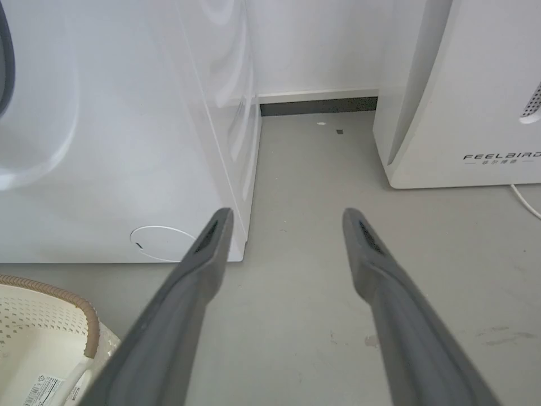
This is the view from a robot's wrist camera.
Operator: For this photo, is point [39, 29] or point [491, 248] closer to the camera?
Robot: point [39, 29]
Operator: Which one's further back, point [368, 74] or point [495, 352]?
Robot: point [368, 74]
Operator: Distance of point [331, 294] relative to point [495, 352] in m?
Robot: 0.247
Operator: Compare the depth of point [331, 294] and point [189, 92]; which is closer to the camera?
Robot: point [189, 92]
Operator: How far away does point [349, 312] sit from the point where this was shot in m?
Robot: 0.443
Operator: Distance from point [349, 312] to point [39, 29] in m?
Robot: 0.507
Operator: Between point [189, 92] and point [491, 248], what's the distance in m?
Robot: 0.562
